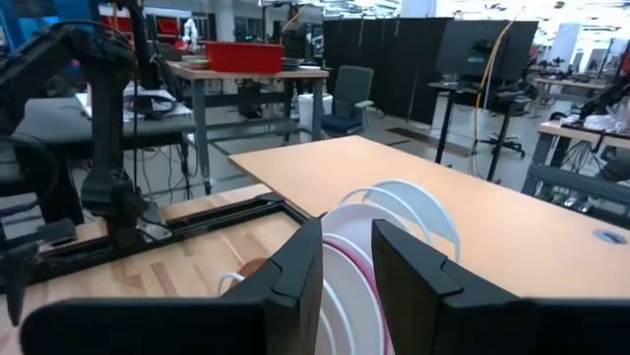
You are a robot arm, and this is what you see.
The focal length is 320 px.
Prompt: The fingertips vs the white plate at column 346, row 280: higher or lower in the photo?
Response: higher

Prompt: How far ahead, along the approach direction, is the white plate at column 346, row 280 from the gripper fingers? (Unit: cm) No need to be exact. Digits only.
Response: 22

